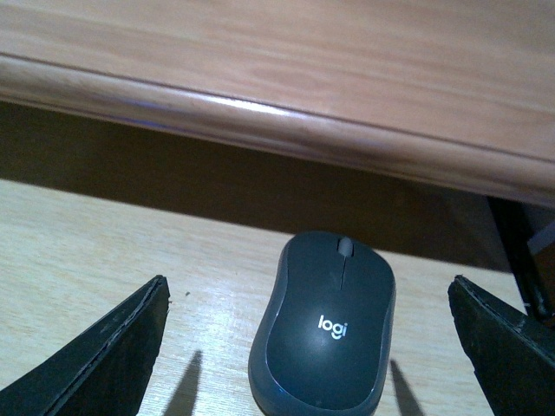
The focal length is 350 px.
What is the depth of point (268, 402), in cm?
12.5
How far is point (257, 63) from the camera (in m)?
0.164
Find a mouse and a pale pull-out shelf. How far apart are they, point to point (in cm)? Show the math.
Mouse: at (325, 333), depth: about 13.5 cm
Pale pull-out shelf: at (79, 251), depth: about 17.0 cm
Offset in the image plane: about 12.0 cm
Depth offset = 17.0 - 13.5 = 3.5 cm
Distance = sqrt(offset in the image plane^2 + depth offset^2) = sqrt(12.0^2 + 3.5^2) = 12.5 cm
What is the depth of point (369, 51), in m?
0.189
